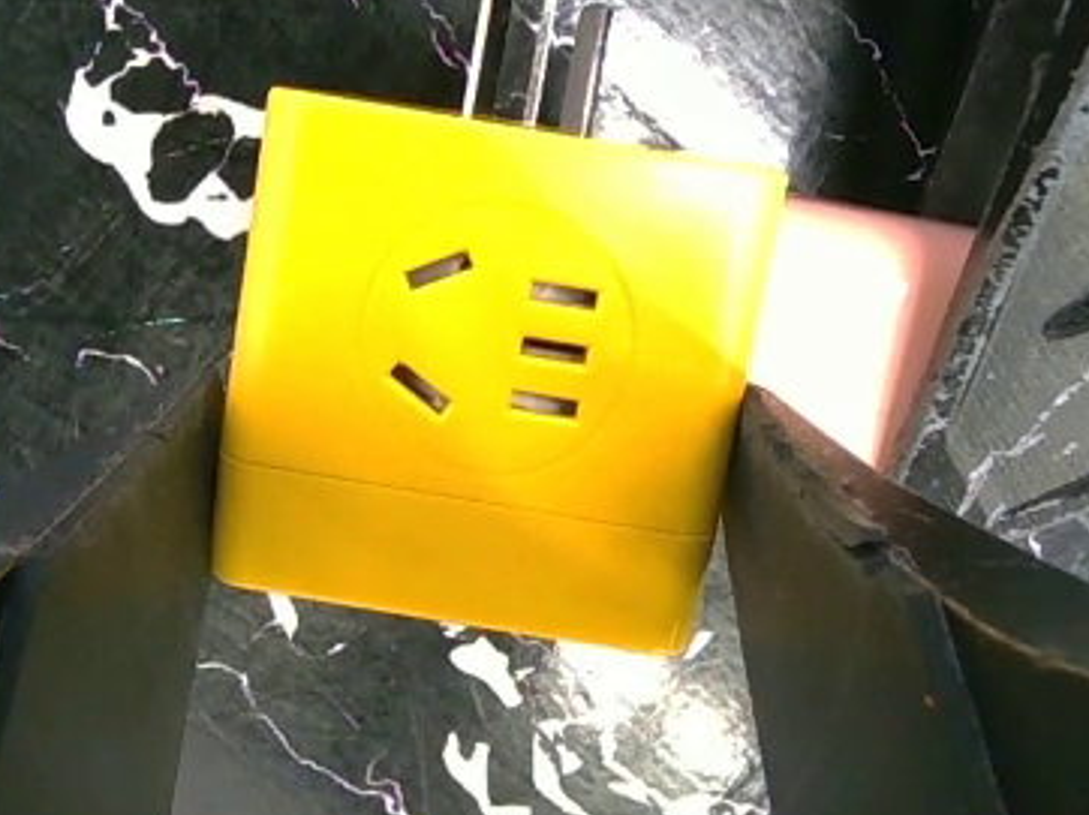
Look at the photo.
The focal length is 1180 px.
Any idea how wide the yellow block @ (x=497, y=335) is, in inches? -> It's about 2.2 in across.
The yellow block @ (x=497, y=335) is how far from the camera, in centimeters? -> The yellow block @ (x=497, y=335) sits about 12.9 cm away.
